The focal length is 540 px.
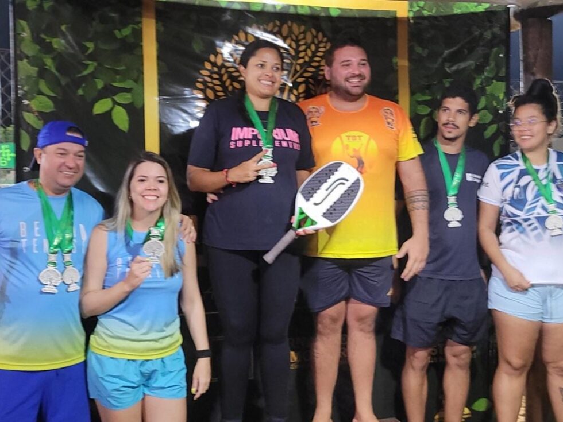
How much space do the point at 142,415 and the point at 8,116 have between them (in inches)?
80.3

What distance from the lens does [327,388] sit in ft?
9.23

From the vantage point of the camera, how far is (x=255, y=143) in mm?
2535

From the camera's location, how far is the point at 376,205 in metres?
2.77

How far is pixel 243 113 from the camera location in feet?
8.48

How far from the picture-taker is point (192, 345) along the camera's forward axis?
3111 mm

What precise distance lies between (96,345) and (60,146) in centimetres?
85

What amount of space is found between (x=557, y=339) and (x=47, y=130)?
8.62ft

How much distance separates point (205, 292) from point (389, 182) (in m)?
1.23

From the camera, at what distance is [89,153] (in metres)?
2.92

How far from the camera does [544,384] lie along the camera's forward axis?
11.3 feet

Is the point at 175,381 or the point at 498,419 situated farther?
the point at 498,419

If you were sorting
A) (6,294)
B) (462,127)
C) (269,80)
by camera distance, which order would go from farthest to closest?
(462,127) → (269,80) → (6,294)

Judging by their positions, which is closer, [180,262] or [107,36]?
[180,262]

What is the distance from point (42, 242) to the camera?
2178mm

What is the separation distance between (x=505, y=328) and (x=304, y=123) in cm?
148

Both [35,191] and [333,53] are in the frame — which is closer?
[35,191]

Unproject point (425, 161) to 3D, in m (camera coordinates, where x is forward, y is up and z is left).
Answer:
(3.02, 0.27, -0.80)

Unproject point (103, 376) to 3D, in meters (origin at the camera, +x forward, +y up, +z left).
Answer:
(2.20, -0.68, 0.73)

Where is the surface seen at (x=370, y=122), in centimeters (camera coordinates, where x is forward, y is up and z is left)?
(280, 46, -46)

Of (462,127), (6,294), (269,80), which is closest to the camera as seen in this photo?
(6,294)

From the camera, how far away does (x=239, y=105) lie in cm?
260

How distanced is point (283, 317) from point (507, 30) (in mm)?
2553
